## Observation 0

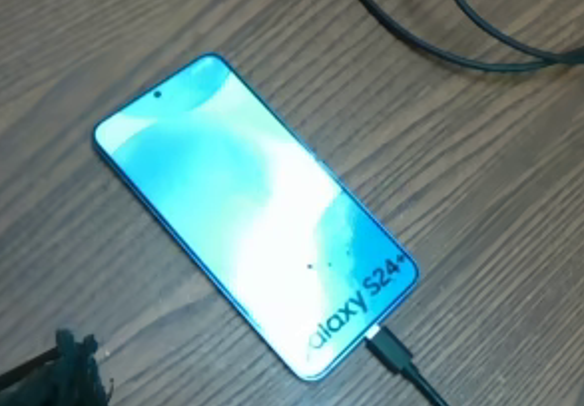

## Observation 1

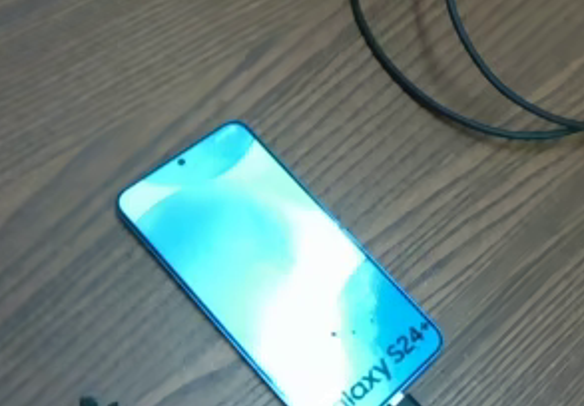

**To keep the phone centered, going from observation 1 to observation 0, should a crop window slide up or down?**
up

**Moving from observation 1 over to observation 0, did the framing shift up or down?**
down

